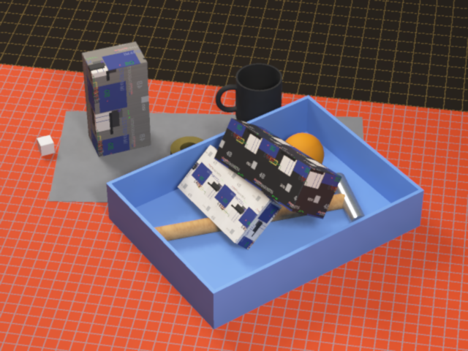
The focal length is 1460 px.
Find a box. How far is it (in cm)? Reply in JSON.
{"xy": [117, 99], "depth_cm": 241.4}
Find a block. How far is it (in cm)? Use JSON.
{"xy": [45, 145], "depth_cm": 246.9}
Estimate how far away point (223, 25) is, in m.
4.307
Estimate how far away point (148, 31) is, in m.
4.284
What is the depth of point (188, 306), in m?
2.211
